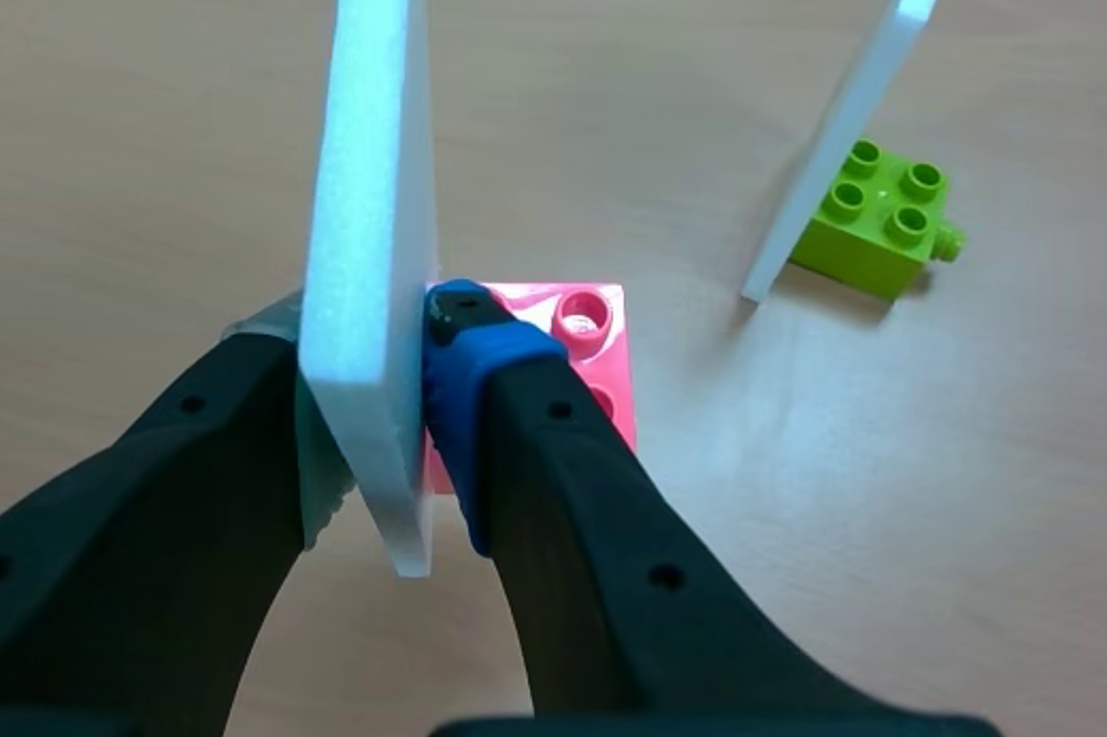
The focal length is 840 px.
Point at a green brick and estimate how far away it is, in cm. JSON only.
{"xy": [878, 224], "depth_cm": 21.4}
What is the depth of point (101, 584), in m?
0.069
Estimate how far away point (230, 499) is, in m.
0.092
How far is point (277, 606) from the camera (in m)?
0.190
